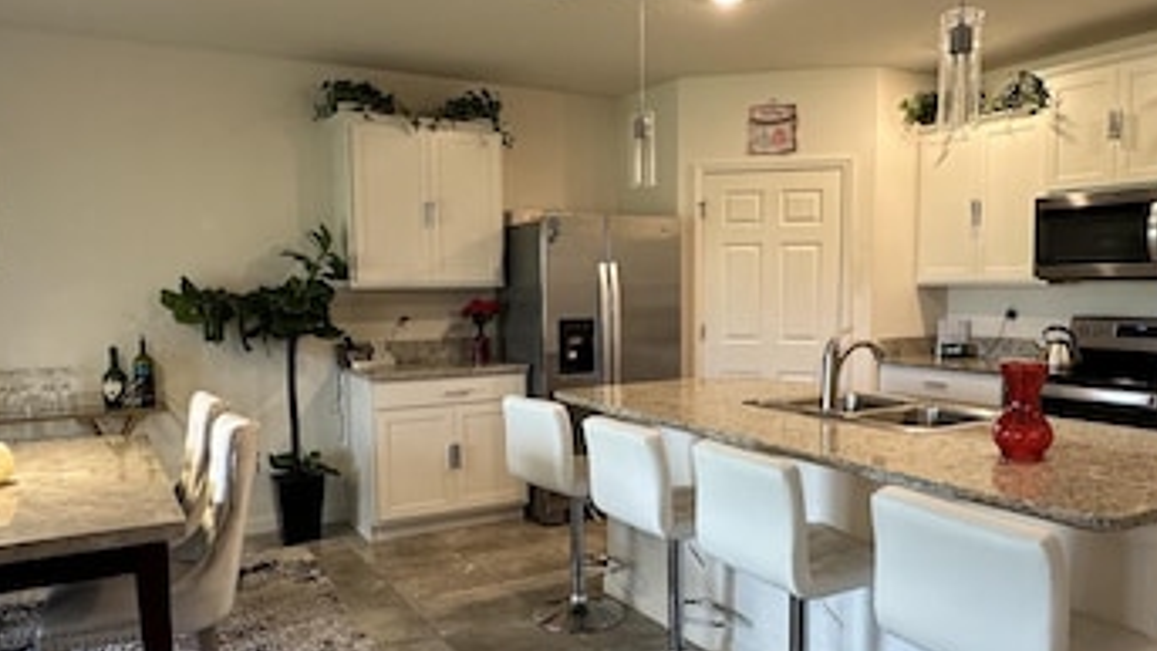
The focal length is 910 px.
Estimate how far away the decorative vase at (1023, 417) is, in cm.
229.9
